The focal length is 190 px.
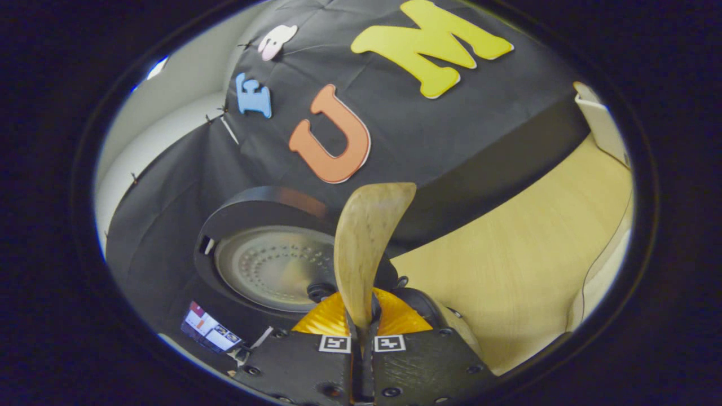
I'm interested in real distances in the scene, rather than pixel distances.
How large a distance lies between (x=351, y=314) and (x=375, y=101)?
0.497 metres

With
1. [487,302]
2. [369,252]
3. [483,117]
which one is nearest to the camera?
[369,252]

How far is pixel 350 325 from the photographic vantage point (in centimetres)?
8.7

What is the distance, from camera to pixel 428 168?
0.437 meters

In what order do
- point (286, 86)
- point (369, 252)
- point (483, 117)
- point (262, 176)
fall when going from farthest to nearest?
point (262, 176) → point (286, 86) → point (483, 117) → point (369, 252)

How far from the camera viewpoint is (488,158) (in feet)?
1.132

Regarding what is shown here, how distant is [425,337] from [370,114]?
51.0 centimetres

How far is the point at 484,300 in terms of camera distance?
0.232 metres

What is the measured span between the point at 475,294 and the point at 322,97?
0.665m

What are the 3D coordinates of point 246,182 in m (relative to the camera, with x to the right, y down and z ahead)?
(-0.551, -0.203, 0.776)

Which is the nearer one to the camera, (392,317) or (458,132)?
(392,317)

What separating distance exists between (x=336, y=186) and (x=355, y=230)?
0.550 m

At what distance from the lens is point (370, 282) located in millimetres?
89

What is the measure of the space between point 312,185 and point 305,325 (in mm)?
625

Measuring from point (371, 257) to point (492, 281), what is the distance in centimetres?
30.2

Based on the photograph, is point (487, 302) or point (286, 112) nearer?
point (487, 302)

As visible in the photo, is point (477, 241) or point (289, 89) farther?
point (289, 89)

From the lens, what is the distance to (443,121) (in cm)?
34.2

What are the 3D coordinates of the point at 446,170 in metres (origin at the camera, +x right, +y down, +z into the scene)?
(0.220, -0.140, 0.417)

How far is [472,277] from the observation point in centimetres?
29.7

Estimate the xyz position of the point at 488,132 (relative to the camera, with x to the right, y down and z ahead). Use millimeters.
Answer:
(292, -223, 302)

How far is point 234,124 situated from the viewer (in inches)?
26.28

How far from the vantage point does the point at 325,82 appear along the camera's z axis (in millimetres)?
393
